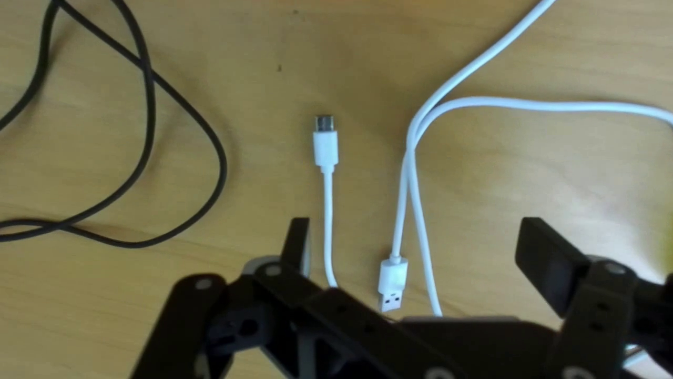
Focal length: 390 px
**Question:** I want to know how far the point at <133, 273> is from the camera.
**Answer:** 8.7 in

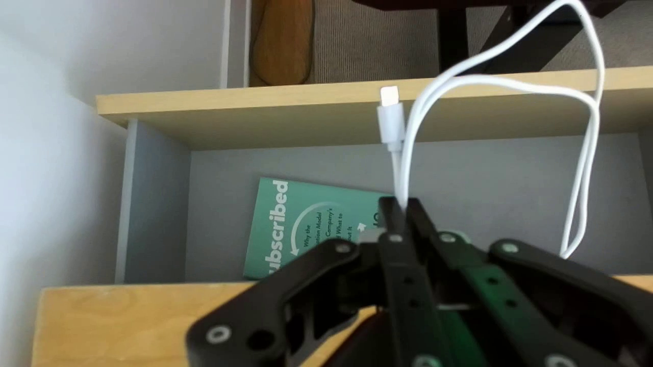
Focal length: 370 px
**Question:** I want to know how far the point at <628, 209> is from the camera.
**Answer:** 22.0 in

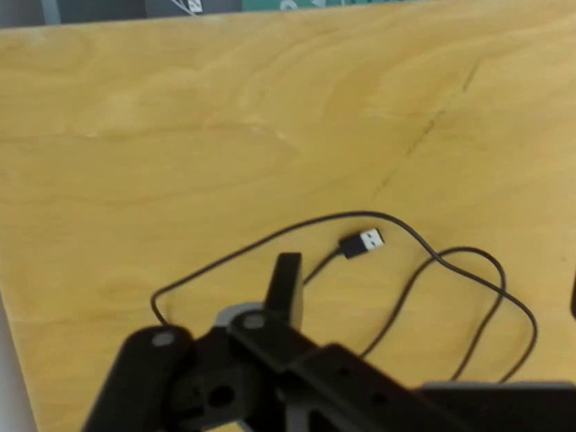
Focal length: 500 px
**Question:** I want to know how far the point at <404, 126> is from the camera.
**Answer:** 12.4 in

